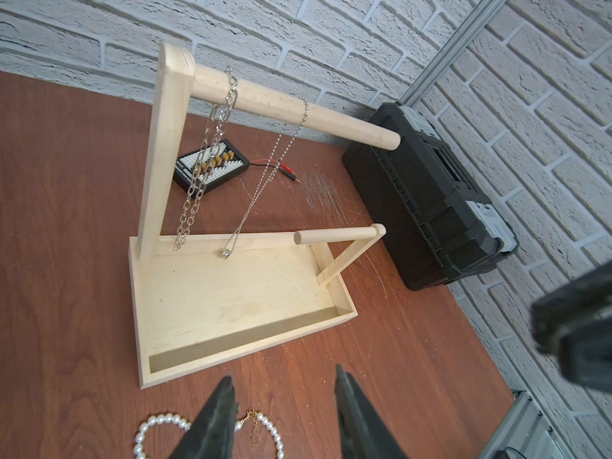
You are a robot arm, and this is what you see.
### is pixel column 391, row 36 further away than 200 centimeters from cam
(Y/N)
N

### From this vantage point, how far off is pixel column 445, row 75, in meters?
0.731 meters

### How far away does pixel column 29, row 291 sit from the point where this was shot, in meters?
0.239 meters

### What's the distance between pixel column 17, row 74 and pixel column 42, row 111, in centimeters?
10.5 centimeters

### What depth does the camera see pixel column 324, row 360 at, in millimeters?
376 millimeters

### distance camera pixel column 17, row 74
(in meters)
0.379 meters

